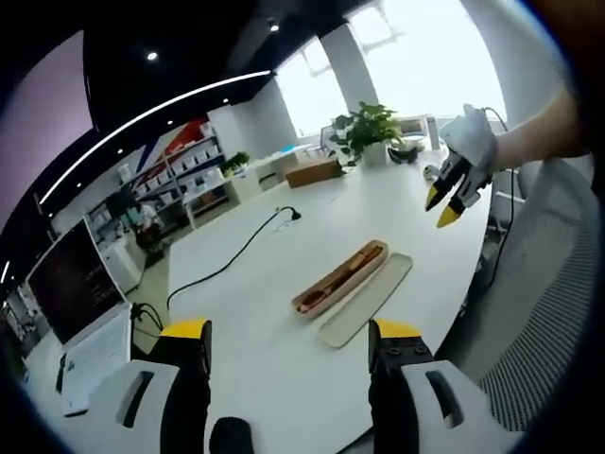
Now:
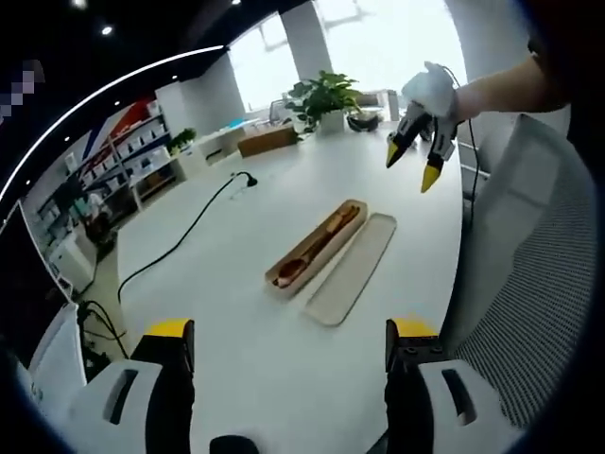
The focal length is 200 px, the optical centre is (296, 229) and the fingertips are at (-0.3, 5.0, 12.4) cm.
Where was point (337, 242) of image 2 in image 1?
[357, 278]
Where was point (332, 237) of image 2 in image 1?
[353, 274]
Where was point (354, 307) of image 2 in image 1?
[358, 335]
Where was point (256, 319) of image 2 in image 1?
[278, 339]
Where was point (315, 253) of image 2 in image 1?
[336, 286]
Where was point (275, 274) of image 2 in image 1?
[299, 302]
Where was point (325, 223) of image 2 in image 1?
[349, 261]
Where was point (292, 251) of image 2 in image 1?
[317, 283]
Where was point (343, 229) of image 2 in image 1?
[364, 267]
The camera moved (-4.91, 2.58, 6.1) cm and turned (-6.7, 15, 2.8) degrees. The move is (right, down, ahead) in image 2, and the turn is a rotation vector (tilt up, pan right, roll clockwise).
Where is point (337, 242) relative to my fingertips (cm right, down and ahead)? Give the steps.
Same point in image 1: (357, 278)
Lens distortion: too large to triangulate
Estimated depth ≈ 33.3 cm
Right of the camera = (x - centre x) × depth / focal length = (337 - 296) × 33.3 / 200 = 6.8 cm
Down from the camera = (y - centre y) × depth / focal length = (242 - 229) × 33.3 / 200 = 2.2 cm
Offset = (right, down, depth) - fingertips = (6.8, 2.2, 33.3) - (-0.3, 5.0, 12.4) = (7.1, -2.8, 20.9) cm
If I closed now, would that point be between the fingertips? no
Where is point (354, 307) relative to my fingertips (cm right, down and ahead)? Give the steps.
Same point in image 1: (358, 335)
Lens distortion: too large to triangulate
Estimated depth ≈ 24.3 cm
Right of the camera ≈ 7.7 cm
Down from the camera ≈ 10.4 cm
Offset = (right, down, depth) - fingertips = (7.7, 10.4, 24.3) - (-0.3, 5.0, 12.4) = (8.0, 5.4, 11.9) cm
If I closed now, would that point be between the fingertips? no
